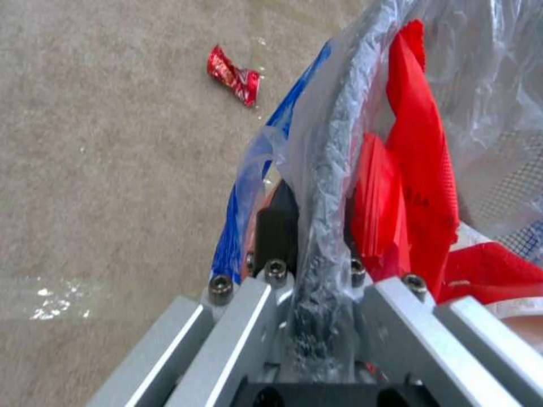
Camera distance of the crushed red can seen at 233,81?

586 millimeters or so.

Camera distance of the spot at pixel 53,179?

427 millimeters or so.

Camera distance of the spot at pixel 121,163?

473 millimeters or so.

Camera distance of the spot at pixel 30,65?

474 millimeters or so.

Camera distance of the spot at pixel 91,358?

371 millimeters or so.

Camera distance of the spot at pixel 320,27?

819 millimeters or so.

